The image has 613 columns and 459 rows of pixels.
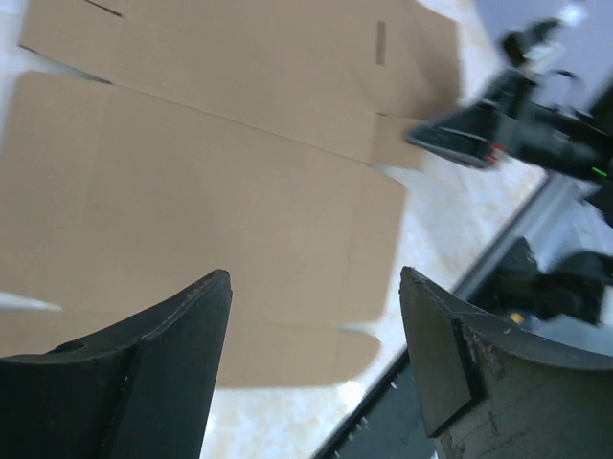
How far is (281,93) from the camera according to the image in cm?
38.9

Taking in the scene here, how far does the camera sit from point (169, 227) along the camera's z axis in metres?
0.324

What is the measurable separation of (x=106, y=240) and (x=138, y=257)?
0.090ft

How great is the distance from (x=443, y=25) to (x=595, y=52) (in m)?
0.235

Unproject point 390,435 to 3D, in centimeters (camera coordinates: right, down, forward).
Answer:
(9.1, 23.7, 42.8)

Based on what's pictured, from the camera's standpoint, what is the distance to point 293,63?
40.0cm

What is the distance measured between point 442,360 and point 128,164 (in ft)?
0.972

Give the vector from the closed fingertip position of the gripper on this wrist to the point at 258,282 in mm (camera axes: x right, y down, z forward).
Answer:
(-52, 32, 213)

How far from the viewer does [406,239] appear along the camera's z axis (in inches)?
18.40

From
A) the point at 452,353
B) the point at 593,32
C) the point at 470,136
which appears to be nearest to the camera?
the point at 452,353

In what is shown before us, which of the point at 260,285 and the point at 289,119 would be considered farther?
the point at 289,119

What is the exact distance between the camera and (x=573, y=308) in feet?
1.396

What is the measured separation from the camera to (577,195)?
68.8 centimetres

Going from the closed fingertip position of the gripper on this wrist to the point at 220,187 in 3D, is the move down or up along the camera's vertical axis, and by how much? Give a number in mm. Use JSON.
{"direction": "up", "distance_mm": 59}

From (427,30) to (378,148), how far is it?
206mm

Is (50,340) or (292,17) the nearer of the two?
(50,340)

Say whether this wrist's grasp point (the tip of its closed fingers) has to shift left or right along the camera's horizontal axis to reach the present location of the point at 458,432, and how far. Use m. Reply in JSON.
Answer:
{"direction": "right", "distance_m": 0.034}

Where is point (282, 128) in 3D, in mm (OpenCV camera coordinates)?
(-30, -105, 387)

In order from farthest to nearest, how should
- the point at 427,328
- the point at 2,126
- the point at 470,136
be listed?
the point at 470,136 → the point at 2,126 → the point at 427,328

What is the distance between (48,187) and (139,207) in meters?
0.065

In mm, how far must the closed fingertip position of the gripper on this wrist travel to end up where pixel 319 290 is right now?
252

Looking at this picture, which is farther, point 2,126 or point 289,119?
point 289,119

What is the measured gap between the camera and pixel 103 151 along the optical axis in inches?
11.86

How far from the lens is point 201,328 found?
0.372 ft

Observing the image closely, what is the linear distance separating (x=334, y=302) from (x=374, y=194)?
0.137 meters

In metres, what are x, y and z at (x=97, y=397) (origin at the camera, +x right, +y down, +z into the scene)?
(-0.035, 0.027, 0.060)

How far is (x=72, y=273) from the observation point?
0.935 ft
